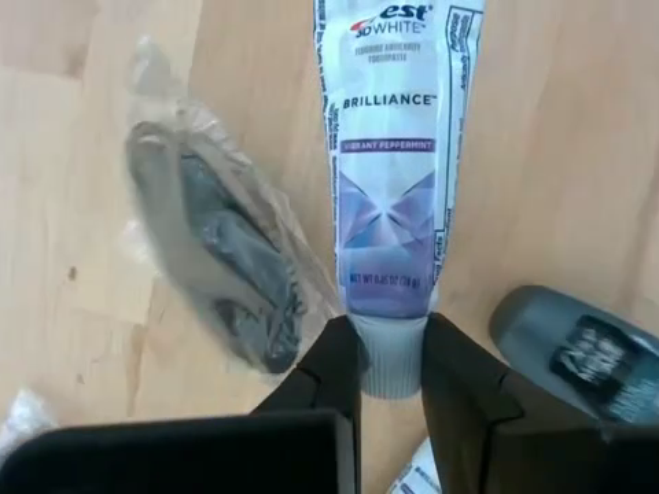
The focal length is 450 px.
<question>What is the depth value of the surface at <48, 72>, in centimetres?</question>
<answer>19.2 centimetres</answer>
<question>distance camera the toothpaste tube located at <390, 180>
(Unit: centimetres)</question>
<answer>8.5 centimetres</answer>
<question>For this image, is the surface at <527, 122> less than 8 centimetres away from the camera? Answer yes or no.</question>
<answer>No</answer>
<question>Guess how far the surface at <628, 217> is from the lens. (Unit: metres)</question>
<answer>0.163 metres</answer>
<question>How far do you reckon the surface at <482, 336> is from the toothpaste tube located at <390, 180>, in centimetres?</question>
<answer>11.1 centimetres</answer>
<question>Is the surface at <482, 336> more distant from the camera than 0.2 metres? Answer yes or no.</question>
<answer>No</answer>
